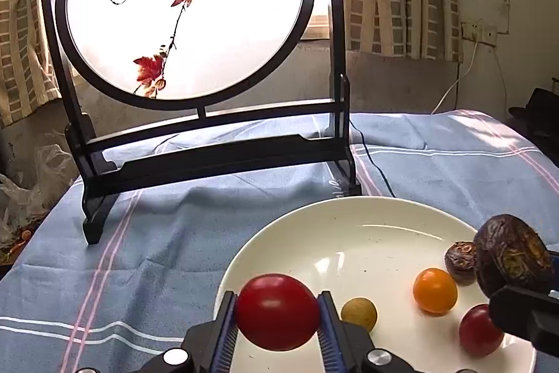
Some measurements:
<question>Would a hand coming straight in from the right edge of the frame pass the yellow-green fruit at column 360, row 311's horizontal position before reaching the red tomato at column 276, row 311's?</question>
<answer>yes</answer>
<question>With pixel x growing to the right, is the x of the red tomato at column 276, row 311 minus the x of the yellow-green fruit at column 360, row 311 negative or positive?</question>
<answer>negative</answer>
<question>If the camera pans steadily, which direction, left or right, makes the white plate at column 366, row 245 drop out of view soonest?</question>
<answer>left</answer>
